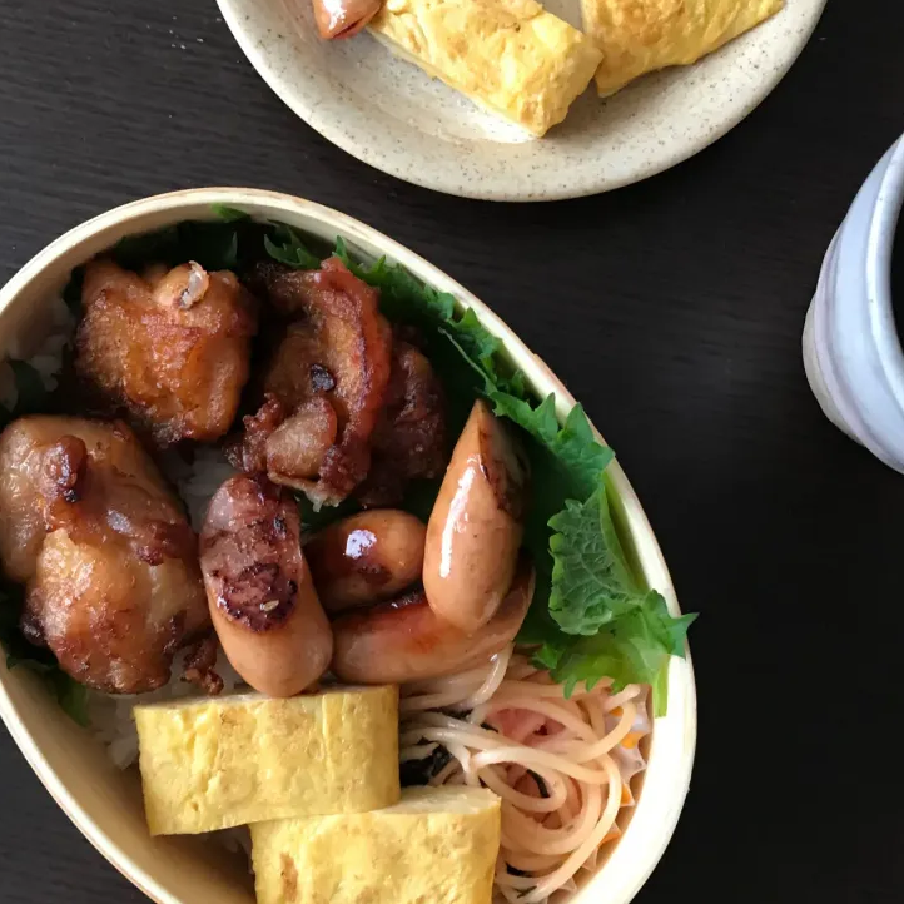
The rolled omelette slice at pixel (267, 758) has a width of 1 in.
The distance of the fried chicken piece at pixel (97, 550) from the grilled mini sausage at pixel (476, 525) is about 3 in.
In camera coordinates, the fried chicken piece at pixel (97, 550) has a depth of 12 in.
